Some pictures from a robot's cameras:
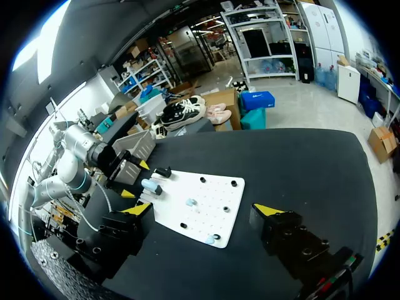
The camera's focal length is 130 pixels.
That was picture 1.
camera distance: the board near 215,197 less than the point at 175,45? Yes.
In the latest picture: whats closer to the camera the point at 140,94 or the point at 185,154 The point at 185,154.
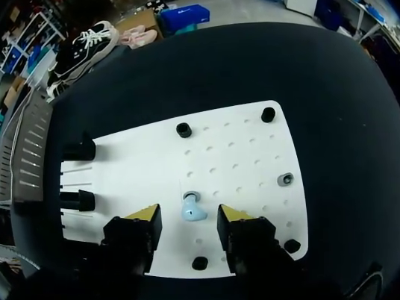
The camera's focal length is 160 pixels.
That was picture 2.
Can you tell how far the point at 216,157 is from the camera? 14cm.
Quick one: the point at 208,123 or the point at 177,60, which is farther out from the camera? The point at 177,60.
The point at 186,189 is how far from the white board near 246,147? 7cm.
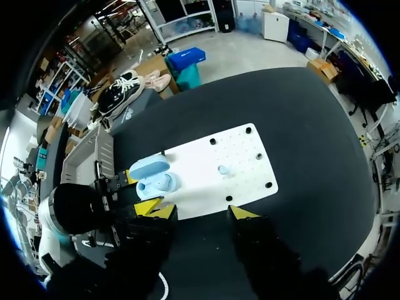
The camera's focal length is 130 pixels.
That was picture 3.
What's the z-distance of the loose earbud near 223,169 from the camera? 22cm.
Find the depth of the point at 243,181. 24cm.
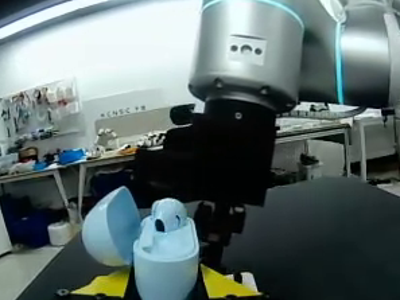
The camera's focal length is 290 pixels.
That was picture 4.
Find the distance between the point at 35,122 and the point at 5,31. 123cm.
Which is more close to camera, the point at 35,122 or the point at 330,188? The point at 330,188.
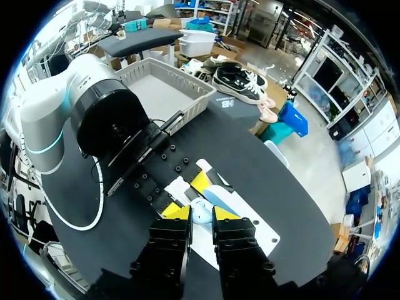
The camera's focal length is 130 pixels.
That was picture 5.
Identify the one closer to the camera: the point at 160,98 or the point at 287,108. The point at 160,98.
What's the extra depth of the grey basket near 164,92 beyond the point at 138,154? 28cm.
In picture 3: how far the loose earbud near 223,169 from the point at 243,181 5cm.
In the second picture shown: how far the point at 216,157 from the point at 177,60 15cm.
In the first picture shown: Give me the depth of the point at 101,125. 174cm.
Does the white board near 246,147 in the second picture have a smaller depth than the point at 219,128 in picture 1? Yes.
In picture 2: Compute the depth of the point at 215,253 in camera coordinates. 11cm.
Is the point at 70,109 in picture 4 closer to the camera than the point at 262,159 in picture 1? No.
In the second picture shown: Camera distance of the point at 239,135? 14cm.
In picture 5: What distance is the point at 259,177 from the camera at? 32cm.
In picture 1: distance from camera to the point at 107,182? 29cm.
